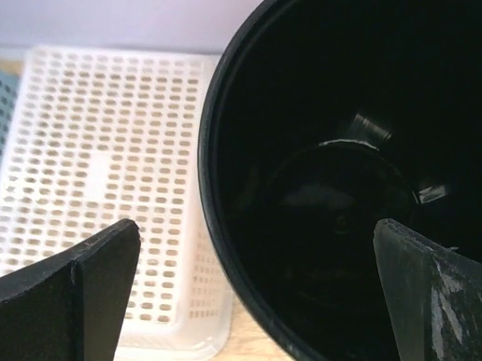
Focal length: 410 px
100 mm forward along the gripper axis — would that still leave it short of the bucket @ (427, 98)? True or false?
true

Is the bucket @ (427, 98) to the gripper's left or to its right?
right

